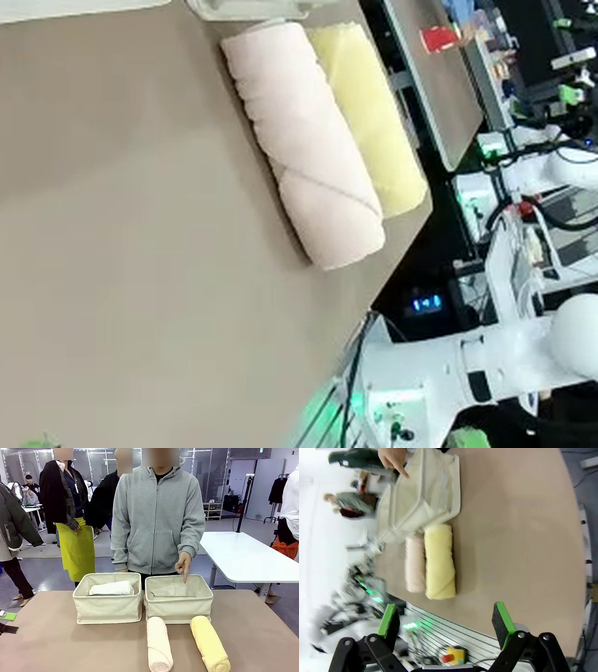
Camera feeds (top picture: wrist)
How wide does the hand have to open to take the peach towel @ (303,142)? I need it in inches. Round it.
3 inches.
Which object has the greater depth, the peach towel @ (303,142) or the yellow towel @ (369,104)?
The yellow towel.
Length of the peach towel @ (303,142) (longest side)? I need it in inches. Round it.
8 inches.
